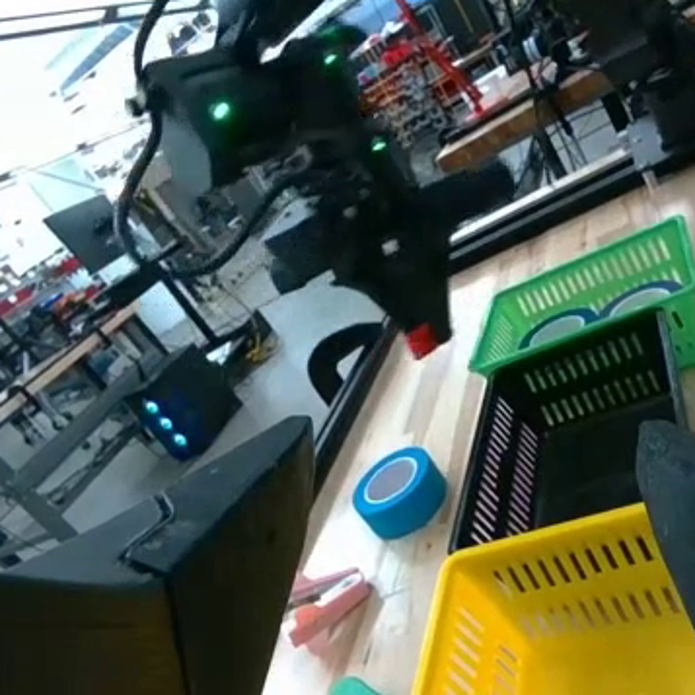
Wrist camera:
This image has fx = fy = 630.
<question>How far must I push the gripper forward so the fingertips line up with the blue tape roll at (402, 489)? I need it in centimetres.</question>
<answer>25.8</answer>
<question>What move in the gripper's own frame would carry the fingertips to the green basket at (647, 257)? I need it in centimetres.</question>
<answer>right 14.8 / down 3.7 / forward 35.3</answer>
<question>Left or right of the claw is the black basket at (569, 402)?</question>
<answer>right</answer>
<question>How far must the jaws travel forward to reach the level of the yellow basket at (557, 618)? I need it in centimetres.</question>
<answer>12.1</answer>
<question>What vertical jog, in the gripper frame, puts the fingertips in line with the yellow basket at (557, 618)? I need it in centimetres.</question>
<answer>down 14.7</answer>
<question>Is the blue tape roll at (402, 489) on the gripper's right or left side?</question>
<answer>left</answer>
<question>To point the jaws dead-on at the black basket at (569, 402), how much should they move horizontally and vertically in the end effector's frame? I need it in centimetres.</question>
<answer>right 8.0 / down 11.2</answer>
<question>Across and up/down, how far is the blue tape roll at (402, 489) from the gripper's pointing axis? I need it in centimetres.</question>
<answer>left 2.6 / down 17.0</answer>
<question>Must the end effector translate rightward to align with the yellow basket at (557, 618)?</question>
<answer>Yes.</answer>
